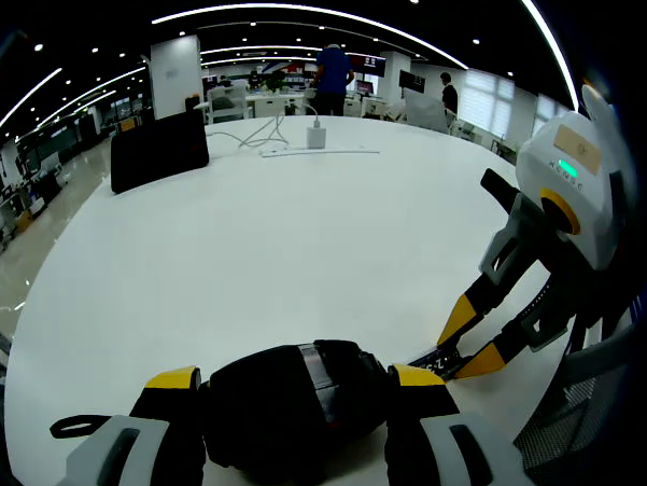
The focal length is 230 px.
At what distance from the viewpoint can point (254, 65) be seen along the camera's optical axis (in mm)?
4246

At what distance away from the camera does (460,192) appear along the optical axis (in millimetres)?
429

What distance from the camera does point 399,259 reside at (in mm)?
240

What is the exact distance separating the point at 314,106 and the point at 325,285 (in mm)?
3036

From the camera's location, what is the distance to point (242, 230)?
0.254m

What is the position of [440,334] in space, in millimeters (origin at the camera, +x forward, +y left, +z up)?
(169, -103, -76)

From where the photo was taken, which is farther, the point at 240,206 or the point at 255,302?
the point at 240,206

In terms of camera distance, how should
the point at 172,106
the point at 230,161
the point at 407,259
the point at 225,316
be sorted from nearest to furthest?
1. the point at 225,316
2. the point at 407,259
3. the point at 230,161
4. the point at 172,106

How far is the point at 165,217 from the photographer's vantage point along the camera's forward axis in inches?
10.47

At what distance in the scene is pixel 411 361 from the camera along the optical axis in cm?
14.9

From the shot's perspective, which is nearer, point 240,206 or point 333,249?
point 333,249

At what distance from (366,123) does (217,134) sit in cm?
66.0

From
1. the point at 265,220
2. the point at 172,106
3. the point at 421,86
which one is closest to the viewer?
the point at 265,220

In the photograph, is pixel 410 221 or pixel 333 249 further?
pixel 410 221

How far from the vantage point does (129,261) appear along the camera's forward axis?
0.195 meters

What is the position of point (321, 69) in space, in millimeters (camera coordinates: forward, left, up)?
(2322, -22, 2205)

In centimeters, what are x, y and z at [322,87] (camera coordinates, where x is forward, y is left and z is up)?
(247.4, -2.5, 199.0)

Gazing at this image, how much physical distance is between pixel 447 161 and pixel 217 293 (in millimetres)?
737

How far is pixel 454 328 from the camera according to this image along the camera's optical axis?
5.86 inches

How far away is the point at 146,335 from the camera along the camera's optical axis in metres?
0.137

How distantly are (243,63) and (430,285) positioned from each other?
6348mm

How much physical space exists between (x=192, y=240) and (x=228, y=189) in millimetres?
130

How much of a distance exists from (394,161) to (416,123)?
1128 millimetres
